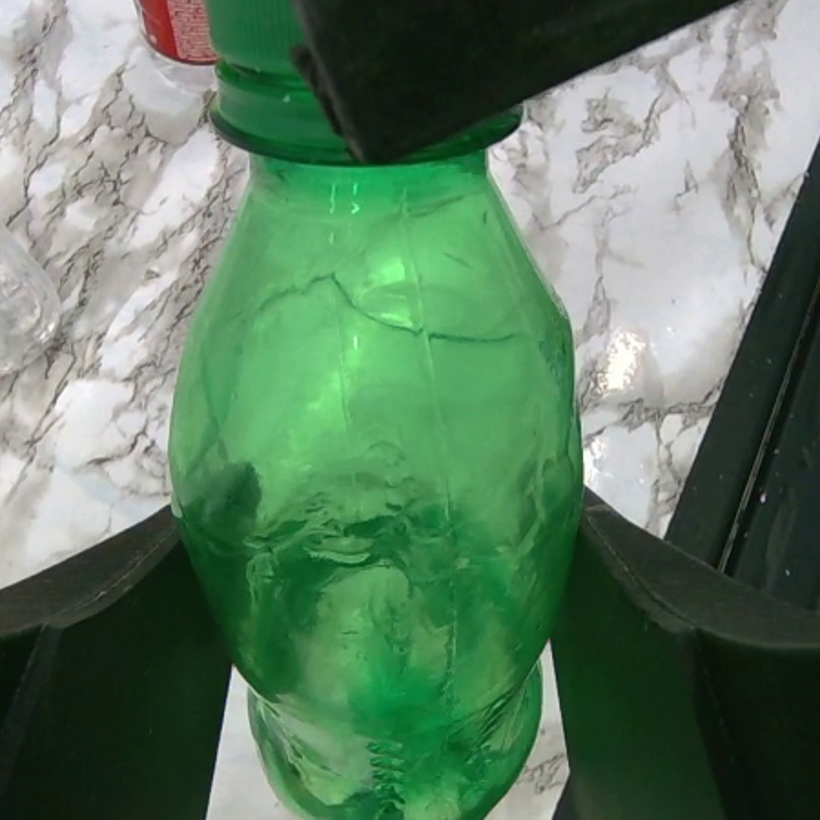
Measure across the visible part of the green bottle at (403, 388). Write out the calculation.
Physical size ≈ 5.1 cm
Edge pixels: (182, 374), (573, 399)
Size in pixels = √((573 − 182)² + (399 − 374)²) = 392 px
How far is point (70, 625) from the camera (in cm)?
7.1
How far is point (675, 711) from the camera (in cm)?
6.6
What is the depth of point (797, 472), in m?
0.36
